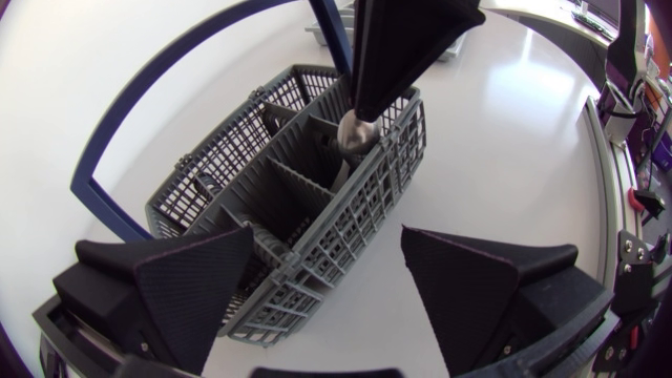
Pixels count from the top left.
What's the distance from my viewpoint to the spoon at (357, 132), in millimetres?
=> The camera is 151 millimetres from the spoon at (357, 132).
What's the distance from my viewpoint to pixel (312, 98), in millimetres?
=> The camera is 269 millimetres from pixel (312, 98).
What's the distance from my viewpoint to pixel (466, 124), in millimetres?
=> The camera is 285 millimetres from pixel (466, 124).
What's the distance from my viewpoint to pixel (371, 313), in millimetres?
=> The camera is 186 millimetres from pixel (371, 313).
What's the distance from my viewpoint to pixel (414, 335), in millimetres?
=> The camera is 163 millimetres from pixel (414, 335).
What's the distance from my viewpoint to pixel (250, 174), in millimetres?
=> The camera is 173 millimetres from pixel (250, 174).
